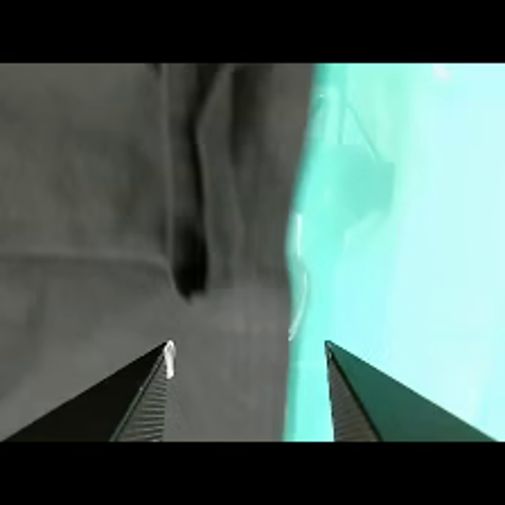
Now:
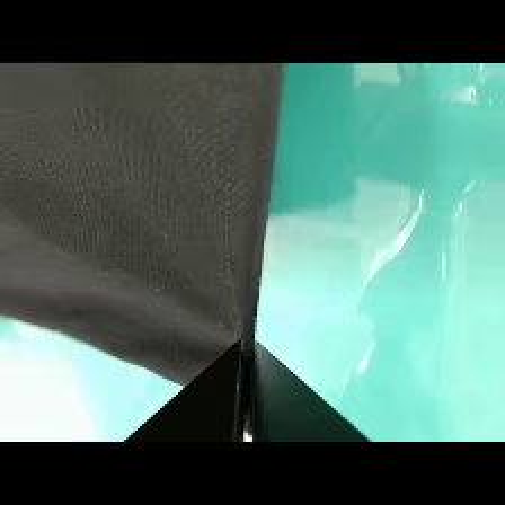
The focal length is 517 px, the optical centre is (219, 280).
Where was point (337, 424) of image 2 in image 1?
on the gripper
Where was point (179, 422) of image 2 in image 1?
on the gripper
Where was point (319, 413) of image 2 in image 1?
on the gripper
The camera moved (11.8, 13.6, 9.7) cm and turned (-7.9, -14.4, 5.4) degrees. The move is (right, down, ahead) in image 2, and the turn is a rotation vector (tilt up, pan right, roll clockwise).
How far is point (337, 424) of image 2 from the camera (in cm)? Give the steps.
In image 1: it moves with the camera, so can't triangulate
Depth by eye: about 11.0 cm
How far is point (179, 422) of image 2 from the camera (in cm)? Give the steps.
In image 1: it moves with the camera, so can't triangulate
Depth by eye: about 11.1 cm
